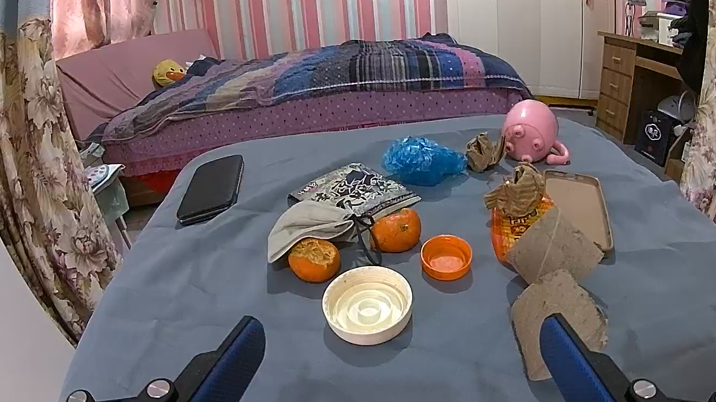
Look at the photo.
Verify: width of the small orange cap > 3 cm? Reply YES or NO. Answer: YES
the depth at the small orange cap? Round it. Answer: 27 cm
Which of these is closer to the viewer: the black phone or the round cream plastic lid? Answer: The round cream plastic lid
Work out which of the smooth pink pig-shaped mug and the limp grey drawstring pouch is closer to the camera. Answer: The limp grey drawstring pouch
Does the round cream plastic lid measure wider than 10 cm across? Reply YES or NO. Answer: NO
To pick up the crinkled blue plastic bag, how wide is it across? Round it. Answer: 6 cm
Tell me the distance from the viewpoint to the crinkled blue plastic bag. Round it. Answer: 37 cm
